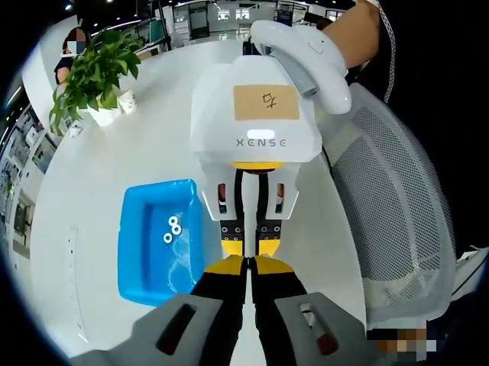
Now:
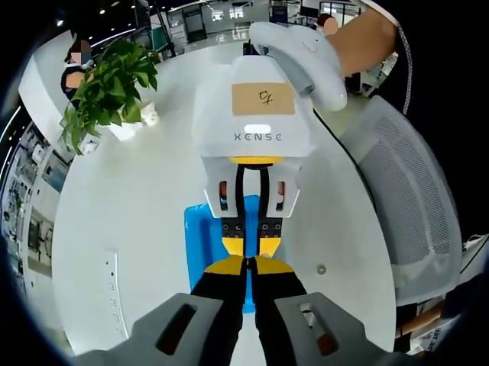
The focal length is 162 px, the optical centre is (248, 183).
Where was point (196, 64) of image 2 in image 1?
[186, 58]
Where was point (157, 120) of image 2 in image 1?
[133, 108]
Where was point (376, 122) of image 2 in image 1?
[355, 113]
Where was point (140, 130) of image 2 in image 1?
[118, 116]
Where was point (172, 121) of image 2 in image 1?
[149, 110]
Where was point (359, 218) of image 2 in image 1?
[325, 221]
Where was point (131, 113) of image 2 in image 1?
[108, 99]
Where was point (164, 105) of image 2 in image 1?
[144, 94]
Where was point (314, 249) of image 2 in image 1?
hidden
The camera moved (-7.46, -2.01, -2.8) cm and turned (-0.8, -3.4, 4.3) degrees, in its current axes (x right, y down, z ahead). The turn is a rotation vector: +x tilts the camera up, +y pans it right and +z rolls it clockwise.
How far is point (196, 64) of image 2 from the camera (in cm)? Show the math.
Match in image 1: (186, 58)
Lens distortion: too large to triangulate
Depth by eye ~ 74.4 cm
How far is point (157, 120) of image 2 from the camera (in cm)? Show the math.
Match in image 1: (133, 108)
Lens distortion: too large to triangulate
Depth by eye ~ 45.3 cm
